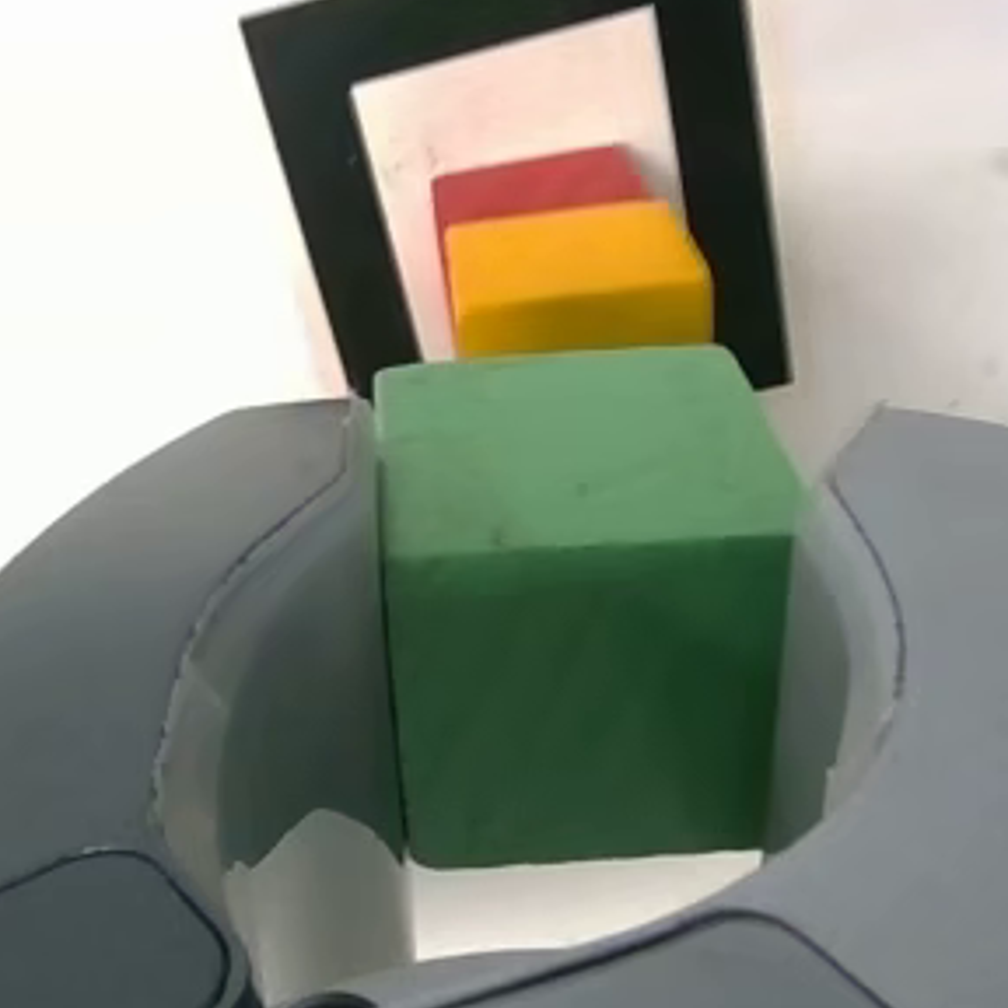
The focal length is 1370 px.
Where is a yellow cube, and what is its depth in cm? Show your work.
Position in the image: (579, 278)
Endpoints: (451, 286), (709, 270)
Size in the image = √((709 - 451)² + (286 - 270)²) = 258 px
True size ≈ 4.1 cm
Distance from the camera = focal length × true size / size in the image = 1370 × 4.1 / 258 = 21.8 cm
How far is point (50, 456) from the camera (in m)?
0.32
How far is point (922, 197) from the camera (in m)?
0.29
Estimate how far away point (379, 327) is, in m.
0.30
